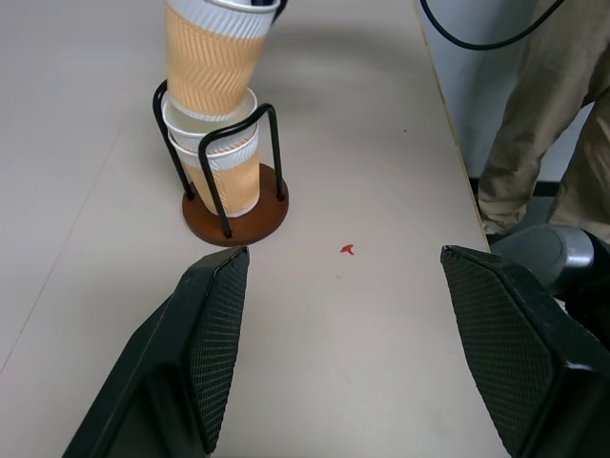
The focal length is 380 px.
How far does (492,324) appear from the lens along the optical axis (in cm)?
7.7

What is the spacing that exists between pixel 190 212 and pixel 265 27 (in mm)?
177

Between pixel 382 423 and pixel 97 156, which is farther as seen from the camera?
pixel 97 156

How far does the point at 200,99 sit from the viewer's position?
24.1 centimetres

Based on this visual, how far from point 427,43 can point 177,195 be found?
389 millimetres

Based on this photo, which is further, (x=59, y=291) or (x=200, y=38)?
(x=59, y=291)

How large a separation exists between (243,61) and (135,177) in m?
0.21

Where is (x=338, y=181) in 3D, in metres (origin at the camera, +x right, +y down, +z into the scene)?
(0.034, -0.048, 0.375)

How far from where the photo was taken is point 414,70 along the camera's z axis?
47.0 cm

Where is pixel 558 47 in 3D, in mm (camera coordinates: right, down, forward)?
(526, -382, 771)

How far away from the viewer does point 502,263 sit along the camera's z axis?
0.261ft

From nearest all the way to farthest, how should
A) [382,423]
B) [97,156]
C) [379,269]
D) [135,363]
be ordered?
[135,363], [382,423], [379,269], [97,156]

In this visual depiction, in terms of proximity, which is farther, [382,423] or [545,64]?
[545,64]

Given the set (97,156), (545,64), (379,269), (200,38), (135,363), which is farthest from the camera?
(545,64)

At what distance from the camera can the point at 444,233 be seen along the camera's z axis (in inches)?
13.35

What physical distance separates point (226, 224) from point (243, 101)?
0.10 metres

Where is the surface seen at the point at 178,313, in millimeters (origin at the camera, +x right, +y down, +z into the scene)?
(-23, 15, 68)

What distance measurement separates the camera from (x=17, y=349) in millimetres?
282

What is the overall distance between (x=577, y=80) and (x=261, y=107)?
0.85 m

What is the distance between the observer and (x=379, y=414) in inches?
10.11

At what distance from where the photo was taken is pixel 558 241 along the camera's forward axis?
40.0 centimetres

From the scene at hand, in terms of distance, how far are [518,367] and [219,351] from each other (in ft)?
0.18

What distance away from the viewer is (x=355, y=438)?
9.80 inches
